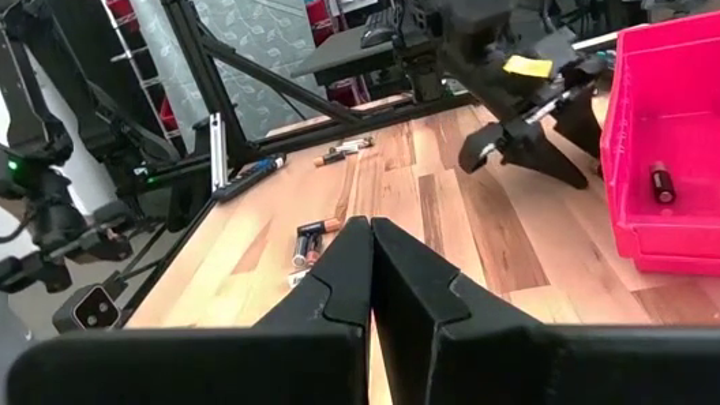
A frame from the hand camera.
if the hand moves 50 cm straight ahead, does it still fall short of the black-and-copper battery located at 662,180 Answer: nope
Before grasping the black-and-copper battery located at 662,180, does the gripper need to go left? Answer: nope
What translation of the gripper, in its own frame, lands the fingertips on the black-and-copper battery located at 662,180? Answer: right 26.4 cm, down 9.0 cm, forward 24.2 cm
